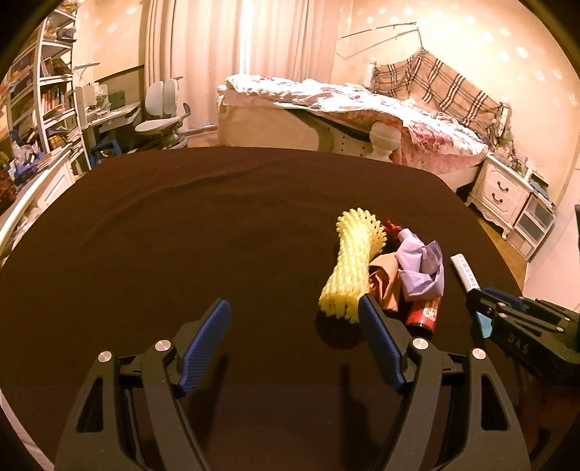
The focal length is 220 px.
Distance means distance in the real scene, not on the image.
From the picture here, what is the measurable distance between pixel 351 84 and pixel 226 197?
8.344ft

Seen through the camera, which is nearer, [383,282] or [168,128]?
[383,282]

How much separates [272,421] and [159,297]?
4.70 inches

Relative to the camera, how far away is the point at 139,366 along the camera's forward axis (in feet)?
0.201

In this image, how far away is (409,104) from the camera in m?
1.626

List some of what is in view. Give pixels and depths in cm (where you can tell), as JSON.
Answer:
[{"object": "tan scrap", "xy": [384, 284], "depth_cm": 14.3}, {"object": "yellow foam net", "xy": [349, 272]}, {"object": "crumpled lilac wrapper", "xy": [422, 270], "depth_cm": 14.1}, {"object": "red bottle", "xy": [423, 313], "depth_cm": 12.8}, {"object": "dark red scrap", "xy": [393, 228], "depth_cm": 20.1}, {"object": "dark brown table", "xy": [181, 236], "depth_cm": 19.7}]

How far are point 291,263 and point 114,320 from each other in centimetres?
15.6

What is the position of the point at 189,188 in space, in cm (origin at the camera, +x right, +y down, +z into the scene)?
(-13.1, -7.1, 25.9)

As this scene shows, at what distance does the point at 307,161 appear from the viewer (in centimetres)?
34.0

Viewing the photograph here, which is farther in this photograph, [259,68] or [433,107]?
[259,68]

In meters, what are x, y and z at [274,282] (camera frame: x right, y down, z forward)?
(-0.013, 0.030, 0.168)

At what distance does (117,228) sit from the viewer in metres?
0.196

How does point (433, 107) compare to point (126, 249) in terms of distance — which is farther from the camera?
point (433, 107)

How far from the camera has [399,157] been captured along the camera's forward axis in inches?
23.04

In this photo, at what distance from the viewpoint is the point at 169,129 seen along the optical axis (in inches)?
66.17

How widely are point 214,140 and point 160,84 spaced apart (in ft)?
3.014

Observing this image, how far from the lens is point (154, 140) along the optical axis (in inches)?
73.60

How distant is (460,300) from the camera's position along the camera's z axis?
159 mm
